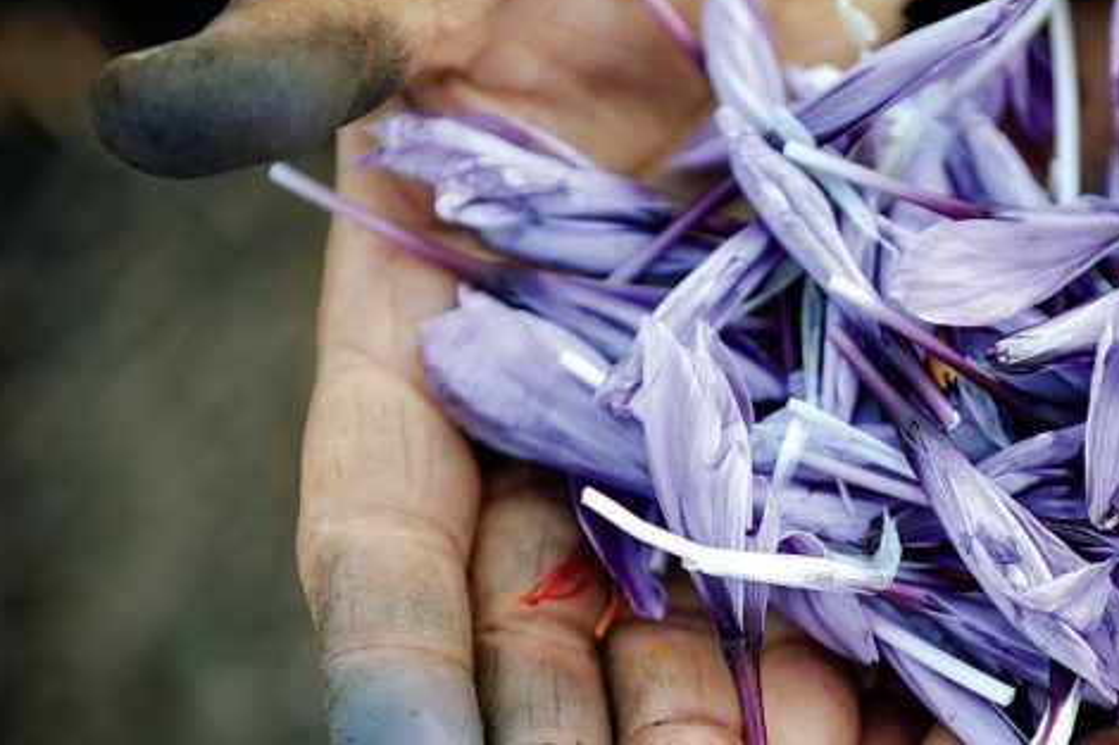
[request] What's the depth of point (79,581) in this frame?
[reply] approx. 43.8cm
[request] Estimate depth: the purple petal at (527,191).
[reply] approx. 34.2cm
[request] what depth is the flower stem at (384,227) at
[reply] approx. 34.4cm
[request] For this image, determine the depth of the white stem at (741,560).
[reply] approx. 30.3cm
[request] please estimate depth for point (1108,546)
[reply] approx. 31.2cm
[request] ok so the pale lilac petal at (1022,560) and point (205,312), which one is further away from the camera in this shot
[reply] point (205,312)
